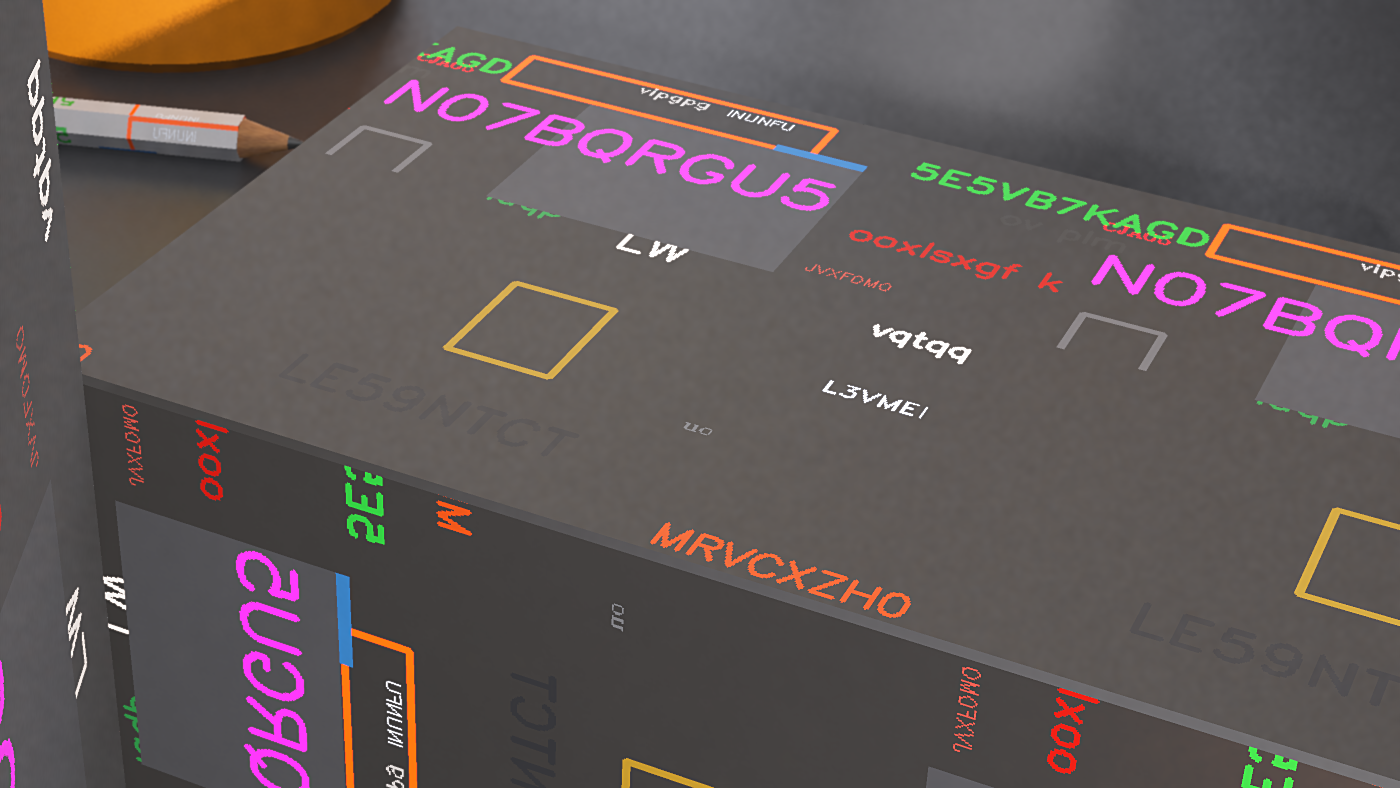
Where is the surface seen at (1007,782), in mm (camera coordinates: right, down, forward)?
(33, 42, 280)

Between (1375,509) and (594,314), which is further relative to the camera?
(594,314)

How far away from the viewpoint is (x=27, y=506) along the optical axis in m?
0.28

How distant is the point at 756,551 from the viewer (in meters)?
0.29

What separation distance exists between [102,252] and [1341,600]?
291 millimetres

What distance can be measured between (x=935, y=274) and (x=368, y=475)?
0.08 m

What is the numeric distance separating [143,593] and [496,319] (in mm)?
56

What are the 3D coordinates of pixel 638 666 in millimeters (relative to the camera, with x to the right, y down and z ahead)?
(-7, 31, 295)

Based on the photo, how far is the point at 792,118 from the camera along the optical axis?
0.38m

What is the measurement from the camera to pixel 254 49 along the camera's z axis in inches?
22.31

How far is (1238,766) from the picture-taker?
0.871 ft

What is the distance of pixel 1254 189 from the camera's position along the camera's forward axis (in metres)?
0.54

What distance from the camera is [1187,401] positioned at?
12.44 inches

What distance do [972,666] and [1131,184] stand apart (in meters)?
0.28

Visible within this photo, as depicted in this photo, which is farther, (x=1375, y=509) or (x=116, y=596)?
(x=116, y=596)

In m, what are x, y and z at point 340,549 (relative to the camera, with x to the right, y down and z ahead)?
(-0.042, 0.018, 0.306)

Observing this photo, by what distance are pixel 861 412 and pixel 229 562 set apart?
78 millimetres

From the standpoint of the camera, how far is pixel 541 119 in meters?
0.37

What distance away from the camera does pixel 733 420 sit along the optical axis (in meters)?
0.31

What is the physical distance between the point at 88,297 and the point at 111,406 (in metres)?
0.18
